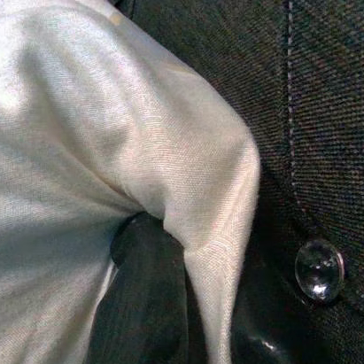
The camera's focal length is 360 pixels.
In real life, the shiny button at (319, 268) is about 0.014 meters long.
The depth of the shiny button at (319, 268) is 0.076 meters.
